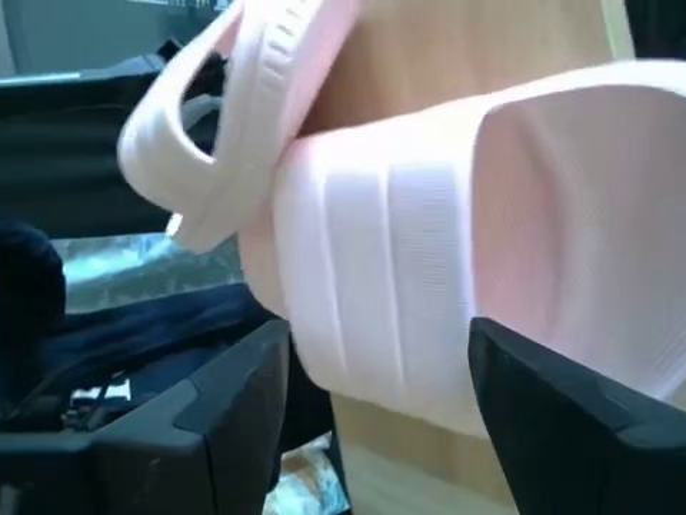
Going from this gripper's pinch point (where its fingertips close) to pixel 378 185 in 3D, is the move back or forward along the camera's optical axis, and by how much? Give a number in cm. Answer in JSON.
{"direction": "forward", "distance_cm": 1.9}

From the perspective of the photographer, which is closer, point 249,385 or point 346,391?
point 249,385

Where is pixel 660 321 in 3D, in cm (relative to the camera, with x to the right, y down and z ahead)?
(7.5, 1.5, 10.9)

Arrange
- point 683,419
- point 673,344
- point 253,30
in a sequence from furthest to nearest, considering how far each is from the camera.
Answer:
1. point 253,30
2. point 673,344
3. point 683,419

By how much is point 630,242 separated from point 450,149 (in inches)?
1.97

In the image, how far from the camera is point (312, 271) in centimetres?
15.2

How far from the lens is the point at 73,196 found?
30.09 inches

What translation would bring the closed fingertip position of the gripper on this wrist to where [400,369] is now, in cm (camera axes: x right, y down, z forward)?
(0.7, 1.5, 2.8)

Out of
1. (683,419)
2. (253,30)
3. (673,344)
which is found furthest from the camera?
(253,30)

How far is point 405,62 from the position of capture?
0.577 feet

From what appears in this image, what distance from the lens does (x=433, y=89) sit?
0.560 ft

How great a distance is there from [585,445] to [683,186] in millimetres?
70

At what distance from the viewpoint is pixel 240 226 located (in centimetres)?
18.7

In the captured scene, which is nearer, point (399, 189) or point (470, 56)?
point (399, 189)

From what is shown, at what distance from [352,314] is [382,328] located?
1.2 cm

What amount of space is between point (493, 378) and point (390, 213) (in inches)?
2.11

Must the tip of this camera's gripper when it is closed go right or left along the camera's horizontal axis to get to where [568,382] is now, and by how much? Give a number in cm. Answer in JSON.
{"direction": "right", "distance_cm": 2.6}

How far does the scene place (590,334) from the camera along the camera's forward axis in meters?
0.12

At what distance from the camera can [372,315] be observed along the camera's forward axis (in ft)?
0.46

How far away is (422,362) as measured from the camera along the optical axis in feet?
0.43

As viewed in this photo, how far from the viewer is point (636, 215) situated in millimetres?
112

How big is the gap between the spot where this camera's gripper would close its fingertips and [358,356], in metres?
0.04

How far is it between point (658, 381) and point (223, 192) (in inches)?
5.78

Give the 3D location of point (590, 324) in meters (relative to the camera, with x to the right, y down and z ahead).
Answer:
(0.067, 0.018, 0.124)

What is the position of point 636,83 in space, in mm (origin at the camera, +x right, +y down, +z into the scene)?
(64, -38, 100)

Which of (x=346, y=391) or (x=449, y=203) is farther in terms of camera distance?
(x=346, y=391)
